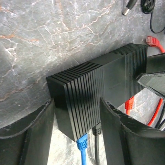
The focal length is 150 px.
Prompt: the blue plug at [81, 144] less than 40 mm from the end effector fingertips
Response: Nope

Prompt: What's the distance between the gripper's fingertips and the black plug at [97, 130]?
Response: 71 mm

